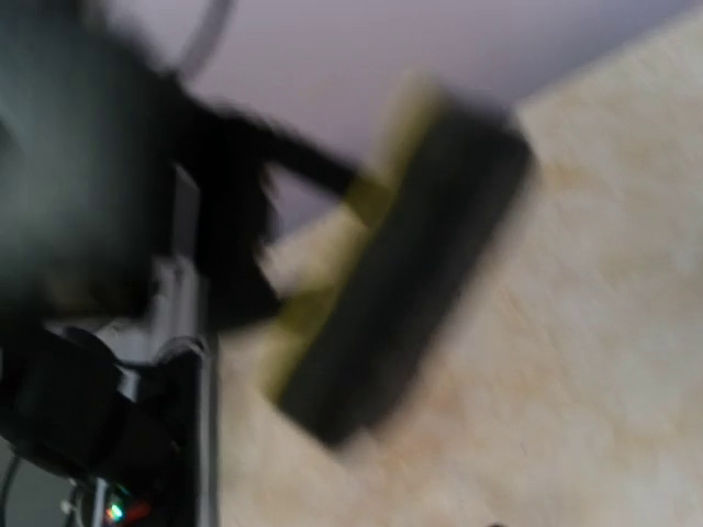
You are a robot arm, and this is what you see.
From where the picture was taken, point (81,434) is about 32 cm away.
The distance from the camera to point (421,32) exceeds that to point (613,182) by 7 cm.
Point (538,506) sits 27 cm from the camera.
Comparing point (391,134) and point (256,25), the more distant object is point (391,134).
The camera is separated from point (624,122) by 39 cm.
The direct distance between point (256,25) and point (613,182) works out to 29 cm.
The real-world distance between point (624,122) and point (538,506) is approximately 28 cm.
